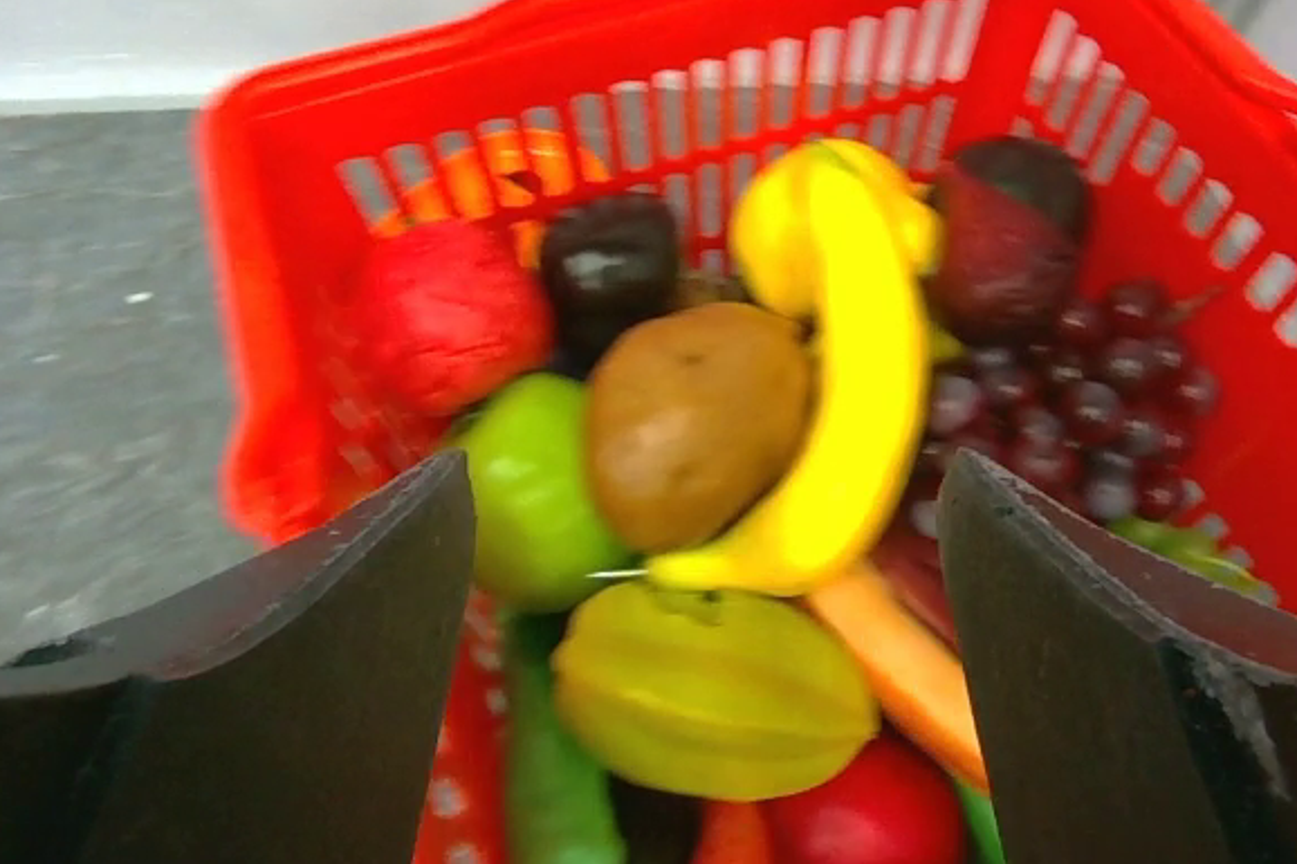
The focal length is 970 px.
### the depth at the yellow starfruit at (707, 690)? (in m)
0.274 metres

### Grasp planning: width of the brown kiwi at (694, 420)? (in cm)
6.8 centimetres

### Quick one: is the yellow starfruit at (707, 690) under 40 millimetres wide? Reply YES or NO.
NO

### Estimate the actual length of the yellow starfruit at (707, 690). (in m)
0.098 metres

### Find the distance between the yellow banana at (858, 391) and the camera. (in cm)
29.3 centimetres

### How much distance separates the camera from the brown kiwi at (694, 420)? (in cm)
28.1 centimetres

